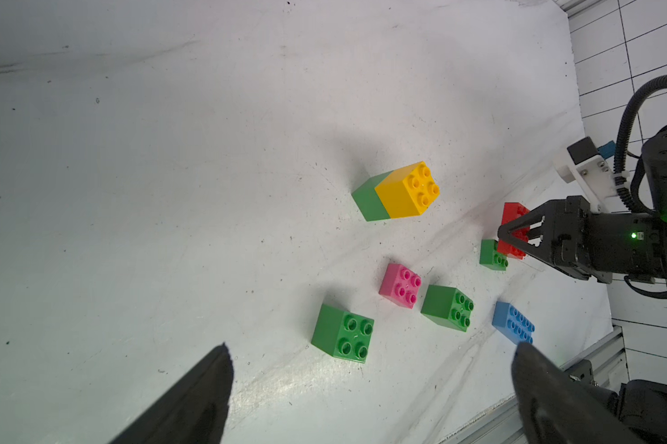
### How far ahead, along the approach direction, is the yellow cube at <409, 190> from the gripper fingers? A rough figure will do. Say it as you would aloud.
fifteen centimetres

### Robot, is the blue brick at <507, 321> under 18 centimetres from your finger tips?
no

### If the gripper were to line up with the pink cube at <400, 285>, would it shift left or right?
right

